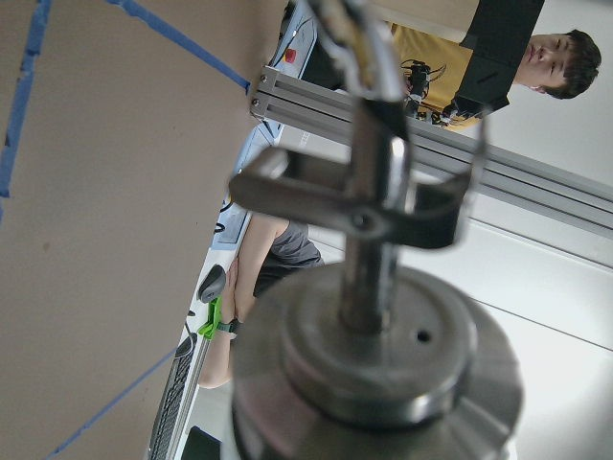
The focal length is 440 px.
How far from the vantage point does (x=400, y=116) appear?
0.113 m

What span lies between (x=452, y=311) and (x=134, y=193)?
0.326 metres

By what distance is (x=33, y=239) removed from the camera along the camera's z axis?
0.286 m

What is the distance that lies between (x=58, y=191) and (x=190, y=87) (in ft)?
0.581

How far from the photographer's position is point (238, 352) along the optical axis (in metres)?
0.136

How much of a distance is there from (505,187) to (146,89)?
1.437 ft

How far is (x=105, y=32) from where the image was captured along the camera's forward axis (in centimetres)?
28.3

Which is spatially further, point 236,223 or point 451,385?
point 236,223

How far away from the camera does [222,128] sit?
0.540 m

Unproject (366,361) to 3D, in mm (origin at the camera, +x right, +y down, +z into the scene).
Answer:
(16, 37, 123)

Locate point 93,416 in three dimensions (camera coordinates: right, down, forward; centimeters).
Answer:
(-23.0, 20.2, 47.5)

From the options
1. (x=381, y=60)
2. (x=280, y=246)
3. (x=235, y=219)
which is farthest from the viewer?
(x=280, y=246)

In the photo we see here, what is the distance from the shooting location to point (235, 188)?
0.450 ft

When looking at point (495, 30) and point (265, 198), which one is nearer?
point (265, 198)

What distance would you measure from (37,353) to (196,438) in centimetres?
57.3

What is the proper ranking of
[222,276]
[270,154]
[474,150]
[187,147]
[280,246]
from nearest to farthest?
1. [270,154]
2. [187,147]
3. [474,150]
4. [222,276]
5. [280,246]

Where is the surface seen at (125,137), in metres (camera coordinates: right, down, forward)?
(-0.142, -0.071, 0.347)

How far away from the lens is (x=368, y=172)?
11.7 centimetres

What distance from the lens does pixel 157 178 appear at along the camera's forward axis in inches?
16.66

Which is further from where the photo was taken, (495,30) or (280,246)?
(280,246)

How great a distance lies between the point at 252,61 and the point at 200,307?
72.4 centimetres

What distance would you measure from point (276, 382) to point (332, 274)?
4.0cm

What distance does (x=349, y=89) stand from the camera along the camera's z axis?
0.373ft
